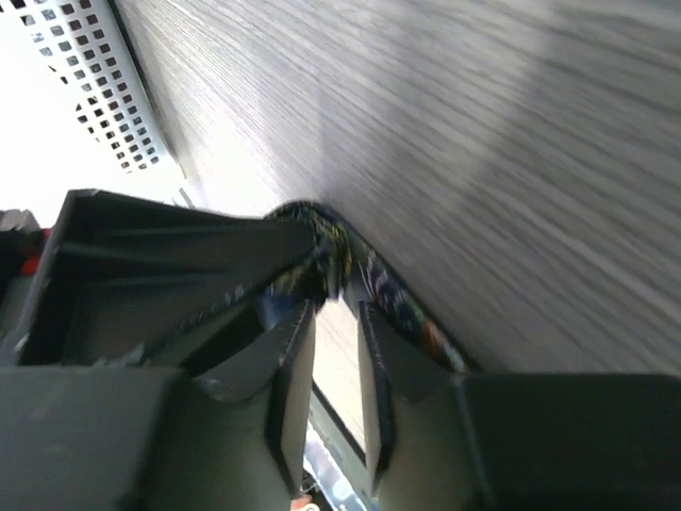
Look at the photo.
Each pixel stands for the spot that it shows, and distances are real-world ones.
Next, the distance between the spot at (255, 185) and the spot at (405, 94). -> 14.8 cm
Estimate the distance between the camera and the spot at (405, 94). -> 9.2 cm
Guess how far the spot at (243, 207) is from the lens. -> 28.1 cm
Tell me the distance from the viewpoint to the spot at (255, 185). -> 22.7 cm
Depth check: which is nearer the camera, the spot at (241, 296) or the spot at (483, 410)? -> the spot at (483, 410)
How far are the spot at (241, 296) and the spot at (483, 410) from each other? -> 10.4 cm
Please report the distance between the lens and the spot at (291, 110). -> 14.5 cm
Guess how far the spot at (417, 425) is from the lens. -> 5.0 cm
